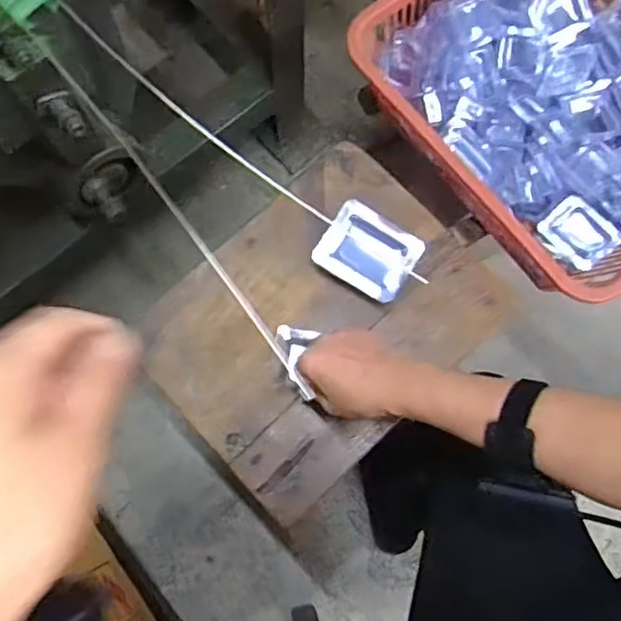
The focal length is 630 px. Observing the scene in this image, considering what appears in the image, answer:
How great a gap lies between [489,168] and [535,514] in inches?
20.15

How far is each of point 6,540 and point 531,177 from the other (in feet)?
2.797

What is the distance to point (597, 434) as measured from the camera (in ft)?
1.339

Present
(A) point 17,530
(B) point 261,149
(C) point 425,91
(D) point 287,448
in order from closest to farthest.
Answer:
(A) point 17,530 → (D) point 287,448 → (C) point 425,91 → (B) point 261,149

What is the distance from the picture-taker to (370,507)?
103.5 centimetres

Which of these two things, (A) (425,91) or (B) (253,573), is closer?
(A) (425,91)

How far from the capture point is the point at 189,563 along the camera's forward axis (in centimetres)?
99.9

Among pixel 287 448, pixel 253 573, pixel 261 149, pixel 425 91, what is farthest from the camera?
pixel 261 149

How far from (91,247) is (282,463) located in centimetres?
70.2

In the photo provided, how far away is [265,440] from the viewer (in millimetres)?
602

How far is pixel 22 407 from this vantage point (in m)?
0.213

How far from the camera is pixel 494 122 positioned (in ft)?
3.000

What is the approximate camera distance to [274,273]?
2.077 ft

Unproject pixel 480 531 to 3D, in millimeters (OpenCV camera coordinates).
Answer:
(151, 195, 546)

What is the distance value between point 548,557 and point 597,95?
68.6cm

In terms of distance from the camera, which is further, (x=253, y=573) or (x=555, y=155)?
(x=253, y=573)

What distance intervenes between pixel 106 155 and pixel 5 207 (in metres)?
0.427

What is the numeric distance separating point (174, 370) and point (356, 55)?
0.487 meters

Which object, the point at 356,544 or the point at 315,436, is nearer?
the point at 315,436

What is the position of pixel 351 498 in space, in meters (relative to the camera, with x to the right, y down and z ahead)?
(0.068, 0.313, 1.035)

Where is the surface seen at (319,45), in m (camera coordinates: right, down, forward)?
(0.020, -0.533, 1.272)

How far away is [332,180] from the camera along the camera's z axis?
66.3 cm

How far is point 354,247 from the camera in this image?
60.2 centimetres
